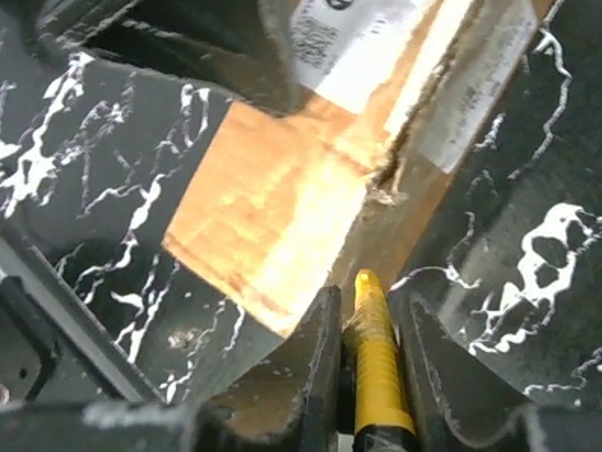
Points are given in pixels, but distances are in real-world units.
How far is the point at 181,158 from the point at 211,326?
95mm

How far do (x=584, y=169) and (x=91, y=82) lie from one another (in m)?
0.294

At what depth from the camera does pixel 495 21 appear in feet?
0.688

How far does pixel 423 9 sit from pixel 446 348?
139 millimetres

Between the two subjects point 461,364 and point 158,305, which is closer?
point 461,364

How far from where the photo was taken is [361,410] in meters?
0.095

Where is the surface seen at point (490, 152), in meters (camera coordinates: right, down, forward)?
(0.084, -0.033, 0.255)

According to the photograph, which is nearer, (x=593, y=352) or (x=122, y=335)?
(x=593, y=352)

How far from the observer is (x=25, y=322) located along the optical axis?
38.1 centimetres

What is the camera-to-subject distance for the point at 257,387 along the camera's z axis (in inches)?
3.46

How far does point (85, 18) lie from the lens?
0.166 meters

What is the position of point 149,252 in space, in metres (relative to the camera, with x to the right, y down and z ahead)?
(-0.083, 0.015, 0.343)

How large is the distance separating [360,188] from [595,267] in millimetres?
105

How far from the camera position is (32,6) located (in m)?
0.420

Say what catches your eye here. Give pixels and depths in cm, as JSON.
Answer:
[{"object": "knife", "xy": [376, 364], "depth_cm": 10.9}]

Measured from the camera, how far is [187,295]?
327 mm

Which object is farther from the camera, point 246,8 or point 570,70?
point 570,70

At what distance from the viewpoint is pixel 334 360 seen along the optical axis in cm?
9.9
